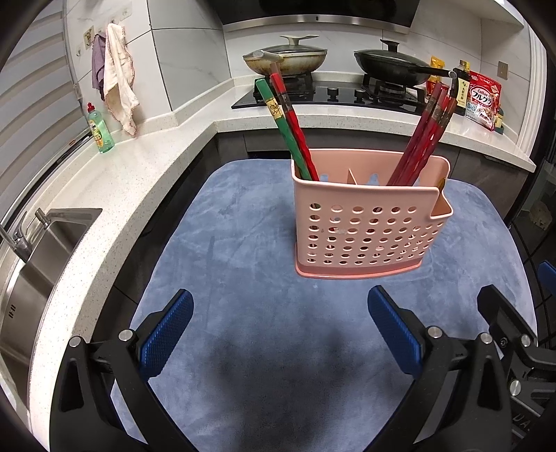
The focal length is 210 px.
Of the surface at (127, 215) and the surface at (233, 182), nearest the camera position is the surface at (127, 215).
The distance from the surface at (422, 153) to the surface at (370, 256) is 5.0 inches.
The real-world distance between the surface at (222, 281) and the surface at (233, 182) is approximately 8.7 inches.
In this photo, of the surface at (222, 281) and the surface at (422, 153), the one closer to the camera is the surface at (422, 153).
